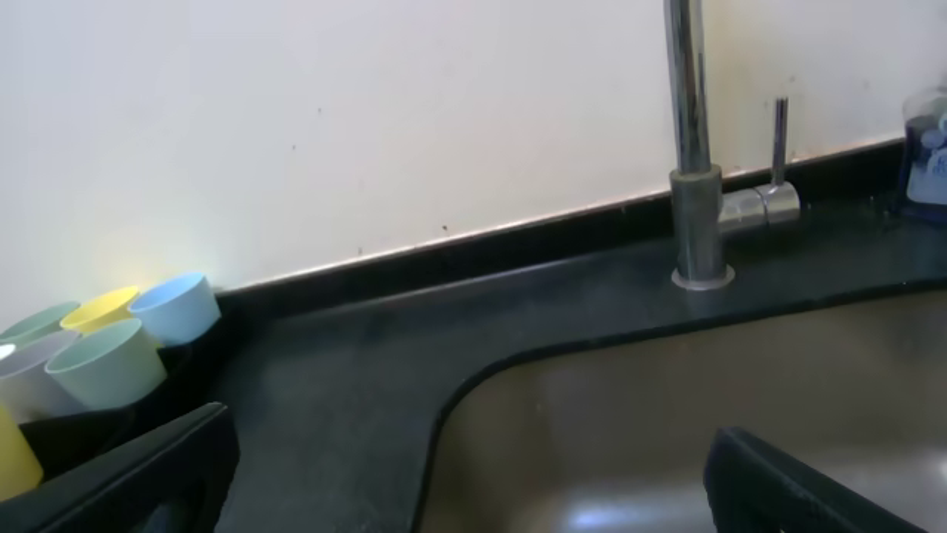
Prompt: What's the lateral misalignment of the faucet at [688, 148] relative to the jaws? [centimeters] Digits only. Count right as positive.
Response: +15.9

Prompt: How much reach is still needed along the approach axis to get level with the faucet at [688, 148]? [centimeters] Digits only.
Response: 30.1

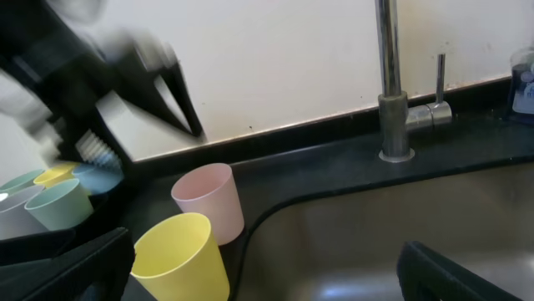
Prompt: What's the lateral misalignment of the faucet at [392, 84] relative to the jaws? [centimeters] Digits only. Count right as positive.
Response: +16.4

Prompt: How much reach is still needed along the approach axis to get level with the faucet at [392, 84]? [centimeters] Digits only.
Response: 29.9

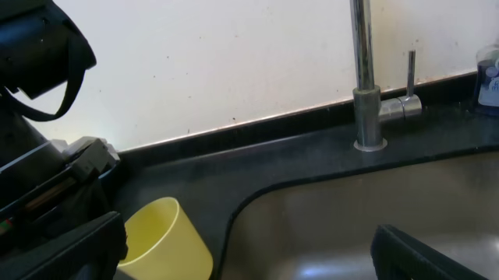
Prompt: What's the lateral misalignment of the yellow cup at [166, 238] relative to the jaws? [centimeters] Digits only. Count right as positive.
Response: -7.0

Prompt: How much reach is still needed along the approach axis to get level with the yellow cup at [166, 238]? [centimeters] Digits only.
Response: 7.9

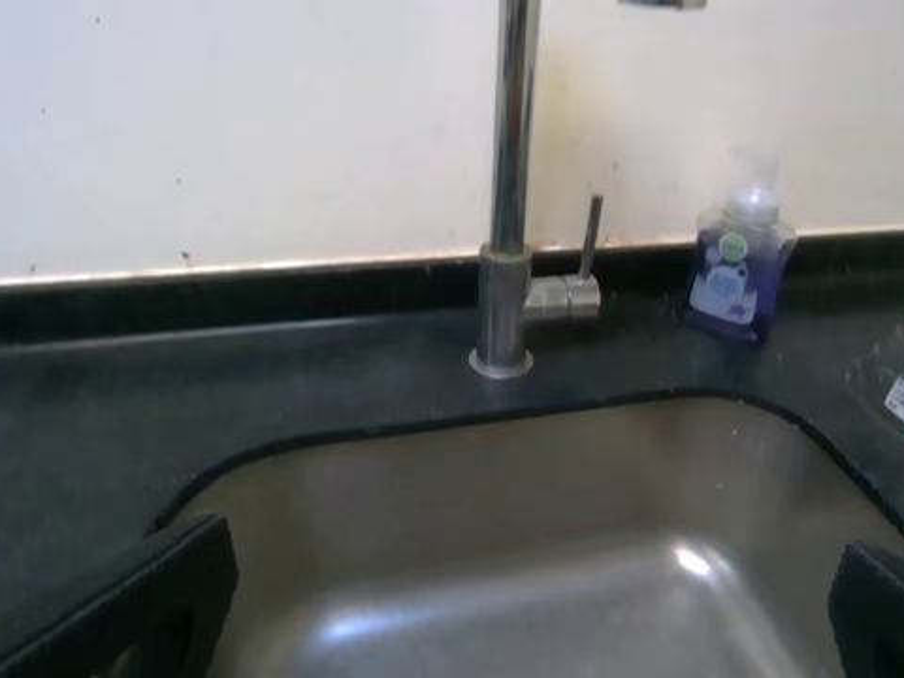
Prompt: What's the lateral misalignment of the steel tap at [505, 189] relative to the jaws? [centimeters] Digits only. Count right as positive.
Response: -2.4

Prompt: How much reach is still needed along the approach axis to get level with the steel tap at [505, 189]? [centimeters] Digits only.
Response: 33.9

